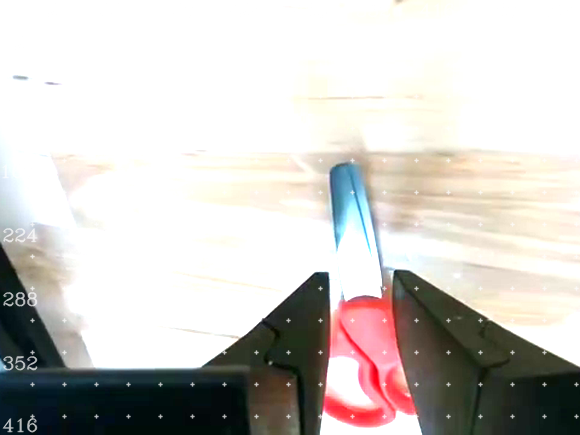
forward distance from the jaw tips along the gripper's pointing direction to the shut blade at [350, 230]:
0.6 cm
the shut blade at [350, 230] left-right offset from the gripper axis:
0.5 cm to the left
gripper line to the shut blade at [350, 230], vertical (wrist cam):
1.5 cm up
